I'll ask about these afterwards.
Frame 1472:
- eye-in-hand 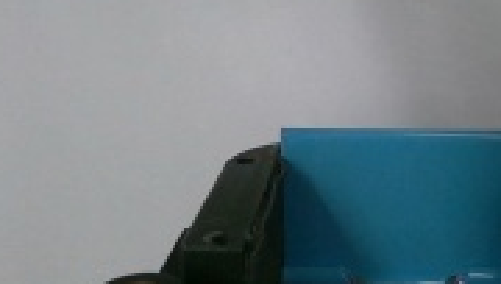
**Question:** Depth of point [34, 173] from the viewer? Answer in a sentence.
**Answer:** As far as I can tell, point [34, 173] is 13.9 cm from the camera.

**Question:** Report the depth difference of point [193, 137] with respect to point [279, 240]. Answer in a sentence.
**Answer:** From the camera, point [193, 137] is more distant than point [279, 240] by 5.2 cm.

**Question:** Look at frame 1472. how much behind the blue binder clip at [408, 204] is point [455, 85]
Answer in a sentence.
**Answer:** Seen from the camera, point [455, 85] lies further off than the blue binder clip at [408, 204] by about 4.3 cm.

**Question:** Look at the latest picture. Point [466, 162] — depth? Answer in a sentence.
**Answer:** Looking through the camera, point [466, 162] is about 8.0 cm away.

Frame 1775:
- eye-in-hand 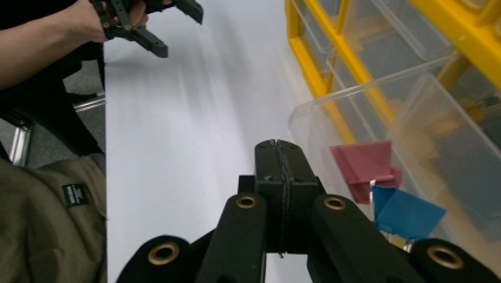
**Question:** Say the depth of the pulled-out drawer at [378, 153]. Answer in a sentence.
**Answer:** Looking through the camera, the pulled-out drawer at [378, 153] is about 16.5 cm away.

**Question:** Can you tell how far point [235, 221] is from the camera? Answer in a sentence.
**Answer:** The estimated depth of point [235, 221] from the camera is 6.6 cm.

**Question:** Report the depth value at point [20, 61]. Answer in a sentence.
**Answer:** In this image, the depth of point [20, 61] is roughly 37.9 cm.

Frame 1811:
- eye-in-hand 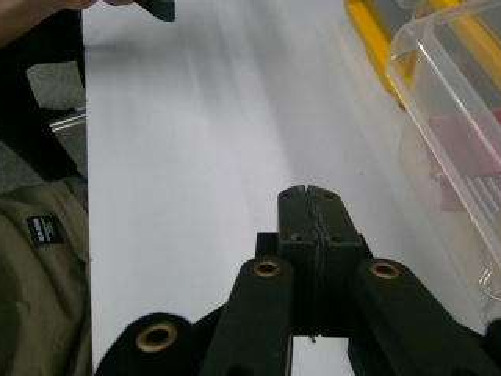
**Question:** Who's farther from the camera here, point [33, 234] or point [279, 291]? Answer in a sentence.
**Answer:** Between point [279, 291] and point [33, 234], the one that lies farther from the camera is point [33, 234].

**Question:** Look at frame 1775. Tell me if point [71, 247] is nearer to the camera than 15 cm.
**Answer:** No.

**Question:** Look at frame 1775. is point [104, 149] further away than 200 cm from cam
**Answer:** No.

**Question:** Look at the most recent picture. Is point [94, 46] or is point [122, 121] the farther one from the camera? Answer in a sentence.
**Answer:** In terms of distance to the camera, between point [94, 46] and point [122, 121] the larger belongs to point [94, 46].

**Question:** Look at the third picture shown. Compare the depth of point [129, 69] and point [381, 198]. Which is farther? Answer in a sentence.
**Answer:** Ranking point [129, 69] and point [381, 198] by depth, the farther comes out as point [129, 69].

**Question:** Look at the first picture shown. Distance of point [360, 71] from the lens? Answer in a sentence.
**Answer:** The z-distance from the camera to point [360, 71] is 13.1 cm.

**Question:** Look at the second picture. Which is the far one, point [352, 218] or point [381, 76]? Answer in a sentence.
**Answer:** Between point [352, 218] and point [381, 76], the object deeper in the scene is point [381, 76].

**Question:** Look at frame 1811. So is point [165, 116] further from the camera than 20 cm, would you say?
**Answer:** Yes.

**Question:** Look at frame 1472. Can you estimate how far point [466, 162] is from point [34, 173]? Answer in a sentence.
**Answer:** The actual distance between point [34, 173] and point [466, 162] is close to 9.6 cm.

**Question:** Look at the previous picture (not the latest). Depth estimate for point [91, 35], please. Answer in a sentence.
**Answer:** Seen from the camera, point [91, 35] lies at a depth of 35.3 cm.

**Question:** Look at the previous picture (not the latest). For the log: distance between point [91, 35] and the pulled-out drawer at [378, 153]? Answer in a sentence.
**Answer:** The pulled-out drawer at [378, 153] lies at a distance from point [91, 35] of about 38.9 cm.

